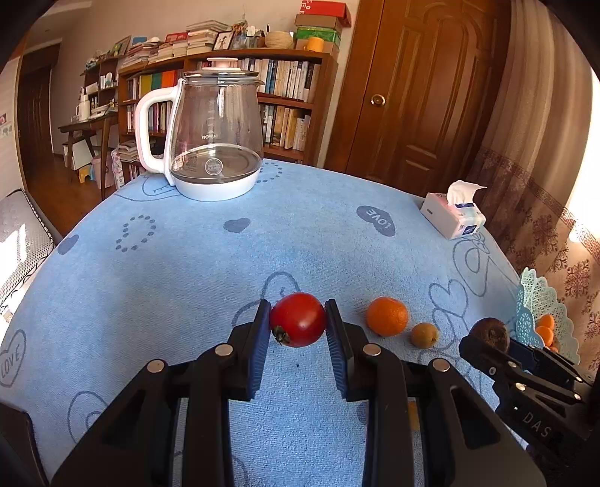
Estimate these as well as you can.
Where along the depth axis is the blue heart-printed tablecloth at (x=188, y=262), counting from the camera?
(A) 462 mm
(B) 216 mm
B

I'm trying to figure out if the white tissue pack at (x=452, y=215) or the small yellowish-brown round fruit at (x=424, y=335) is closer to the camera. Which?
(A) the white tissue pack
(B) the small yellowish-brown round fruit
B

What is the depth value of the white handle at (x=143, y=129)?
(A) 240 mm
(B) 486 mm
A

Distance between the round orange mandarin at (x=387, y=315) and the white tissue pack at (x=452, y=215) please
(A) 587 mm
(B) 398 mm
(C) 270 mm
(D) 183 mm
C

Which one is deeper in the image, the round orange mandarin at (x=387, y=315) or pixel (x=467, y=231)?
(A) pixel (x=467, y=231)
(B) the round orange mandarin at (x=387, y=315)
A

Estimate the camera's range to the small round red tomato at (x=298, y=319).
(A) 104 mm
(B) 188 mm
A

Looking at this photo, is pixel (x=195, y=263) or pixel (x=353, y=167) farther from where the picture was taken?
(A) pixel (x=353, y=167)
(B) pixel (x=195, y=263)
A

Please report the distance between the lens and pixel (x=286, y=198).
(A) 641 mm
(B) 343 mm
B

